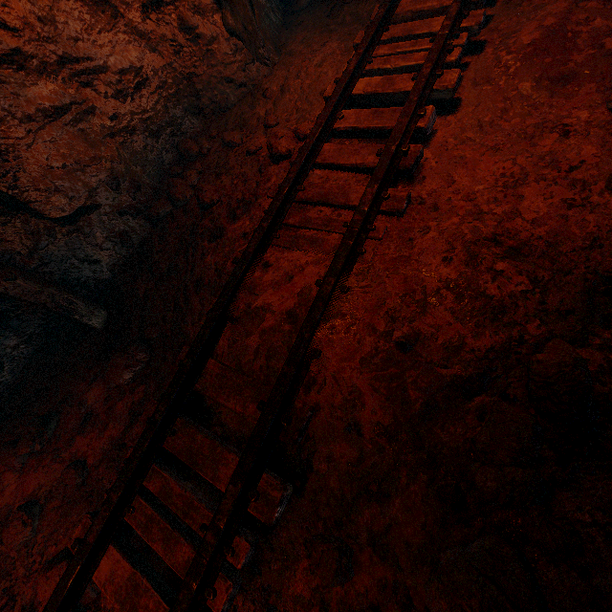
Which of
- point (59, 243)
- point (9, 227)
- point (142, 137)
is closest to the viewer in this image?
point (9, 227)

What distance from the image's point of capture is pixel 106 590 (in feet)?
5.61

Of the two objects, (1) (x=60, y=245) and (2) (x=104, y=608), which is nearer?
(2) (x=104, y=608)

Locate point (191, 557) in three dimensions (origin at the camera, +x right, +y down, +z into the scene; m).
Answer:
(-0.61, 1.33, 1.63)

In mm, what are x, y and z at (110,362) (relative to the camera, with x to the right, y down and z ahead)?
(-1591, 463, 2490)

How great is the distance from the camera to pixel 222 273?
97.0 inches

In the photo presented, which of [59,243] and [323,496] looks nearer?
[323,496]

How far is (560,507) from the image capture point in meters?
1.33

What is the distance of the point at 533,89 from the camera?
2383 mm

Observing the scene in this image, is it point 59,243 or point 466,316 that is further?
point 59,243

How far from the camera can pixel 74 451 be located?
2482 millimetres

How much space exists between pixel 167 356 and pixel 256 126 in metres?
2.78

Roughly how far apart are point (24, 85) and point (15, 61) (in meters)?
0.16

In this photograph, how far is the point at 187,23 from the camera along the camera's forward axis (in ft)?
10.9

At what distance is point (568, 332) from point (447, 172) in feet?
4.41

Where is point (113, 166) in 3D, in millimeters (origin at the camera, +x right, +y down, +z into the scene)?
(-2007, -1449, 3188)

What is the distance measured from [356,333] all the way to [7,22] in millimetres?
3520

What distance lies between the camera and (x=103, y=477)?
7.50ft

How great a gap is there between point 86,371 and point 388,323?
277cm

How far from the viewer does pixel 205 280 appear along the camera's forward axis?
2.56 metres

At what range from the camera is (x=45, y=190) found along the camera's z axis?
279cm

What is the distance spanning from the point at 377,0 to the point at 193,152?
3002 millimetres

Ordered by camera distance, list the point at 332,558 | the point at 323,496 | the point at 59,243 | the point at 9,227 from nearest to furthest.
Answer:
1. the point at 332,558
2. the point at 323,496
3. the point at 9,227
4. the point at 59,243
